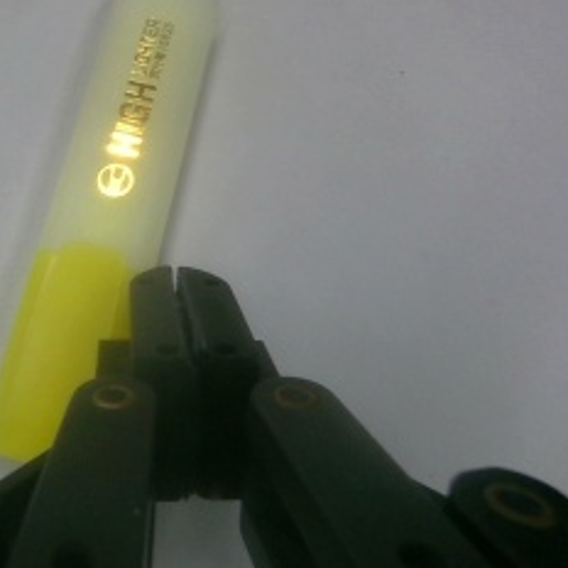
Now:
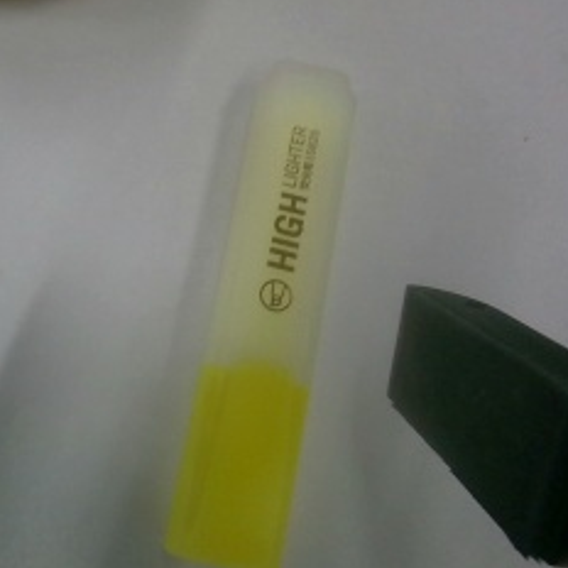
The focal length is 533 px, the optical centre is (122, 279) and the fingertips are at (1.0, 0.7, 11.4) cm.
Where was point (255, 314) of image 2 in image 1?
[92, 198]
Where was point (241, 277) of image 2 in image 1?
[80, 162]
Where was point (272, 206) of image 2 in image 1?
[118, 95]
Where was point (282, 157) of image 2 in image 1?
[133, 49]
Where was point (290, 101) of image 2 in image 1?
out of view
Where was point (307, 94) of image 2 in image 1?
out of view
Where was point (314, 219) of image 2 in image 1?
[162, 111]
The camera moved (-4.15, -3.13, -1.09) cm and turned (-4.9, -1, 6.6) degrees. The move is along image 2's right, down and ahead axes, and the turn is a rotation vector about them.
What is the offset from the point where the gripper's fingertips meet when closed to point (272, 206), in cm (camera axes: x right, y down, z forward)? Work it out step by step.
Same point in image 1: (118, 95)
Lens distortion: small
With the camera's turn undone = (118, 95) rotated by (4.9, 1, -6.6) degrees = (103, 44)
Shift in x = 103 - 272 = -169 px
Pixels from centre = 103 - 122 = -19 px
Depth = (focal length * move right - pixels from centre * move ahead) / shift = (533 * (-4.15) - (-19) * (-1.09)) / (-169) = (-2211.95 - 20.71) / (-169) = -2232.66 / (-169) = 13.2 cm
Right of the camera = (x - centre x) * depth / focal length = (272 - 122) * 13.2 / 533 = 3.7 cm
Down from the camera = (y - centre y) * depth / focal length = (206 - 279) * 13.2 / 533 = -1.8 cm
Offset = (right, down, depth) - fingertips = (3.7, -1.8, 13.2) - (1.0, 0.7, 11.4) = (2.7, -2.5, 1.8) cm
Between the fingers? no
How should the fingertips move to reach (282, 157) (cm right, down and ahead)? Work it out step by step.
Same point in image 1: (133, 49)
Lens distortion: small
With the camera's turn undone = (133, 49) rotated by (4.9, 1, -6.6) degrees = (113, -7)
Shift in x = 113 - 282 = -169 px
Pixels from centre = 113 - 122 = -9 px
Depth = (focal length * move right - pixels from centre * move ahead) / shift = (533 * (-4.15) - (-9) * (-1.09)) / (-169) = (-2211.95 - 9.81) / (-169) = -2221.76 / (-169) = 13.1 cm
Right of the camera = (x - centre x) * depth / focal length = (282 - 122) * 13.1 / 533 = 3.9 cm
Down from the camera = (y - centre y) * depth / focal length = (157 - 279) * 13.1 / 533 = -3.0 cm
Offset = (right, down, depth) - fingertips = (3.9, -3.0, 13.1) - (1.0, 0.7, 11.4) = (2.9, -3.7, 1.7) cm
Between the fingers? no
